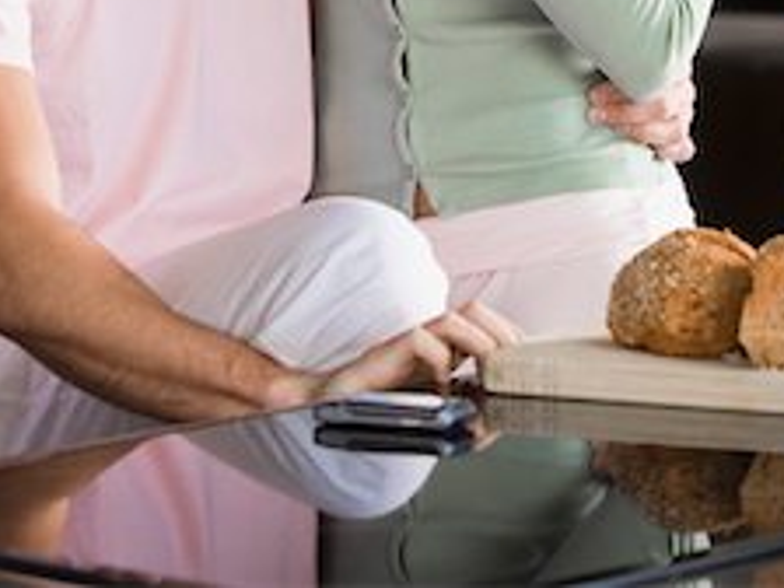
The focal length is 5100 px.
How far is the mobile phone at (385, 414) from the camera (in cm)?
311.9
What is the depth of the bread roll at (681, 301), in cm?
324.8
